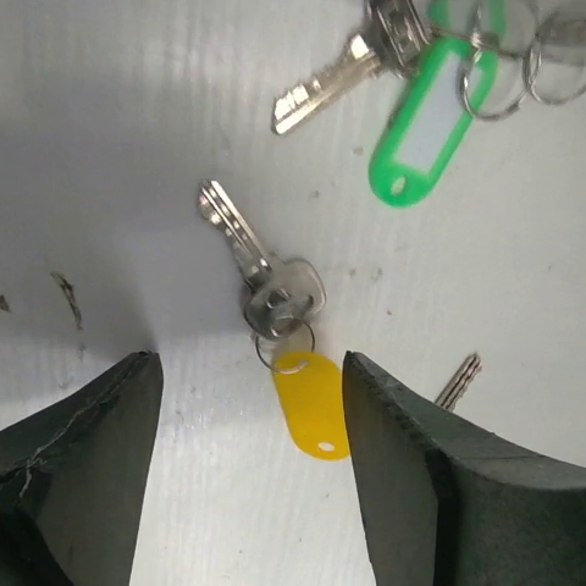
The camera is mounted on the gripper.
Distance from the claw tips to the green tag is estimated at 0.080 meters.
Aligning the TCP with the yellow-tagged key requires a shift to the right.
